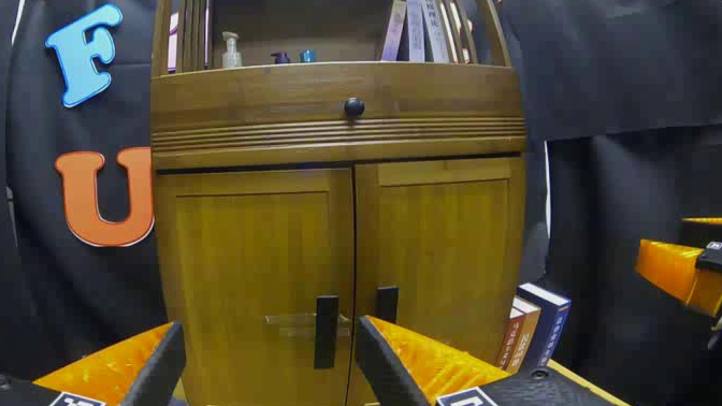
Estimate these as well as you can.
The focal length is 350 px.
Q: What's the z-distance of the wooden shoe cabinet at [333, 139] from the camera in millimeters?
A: 418 mm
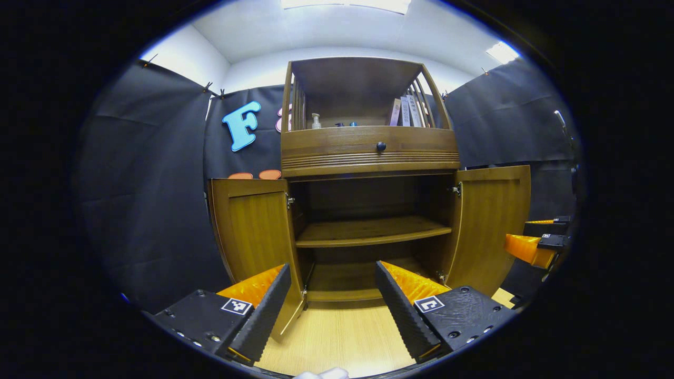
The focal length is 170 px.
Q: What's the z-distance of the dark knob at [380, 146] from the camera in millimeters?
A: 410 mm
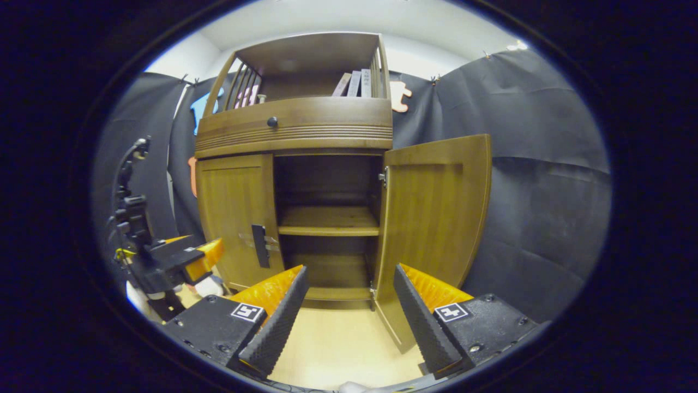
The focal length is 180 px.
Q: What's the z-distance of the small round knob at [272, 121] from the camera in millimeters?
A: 339 mm
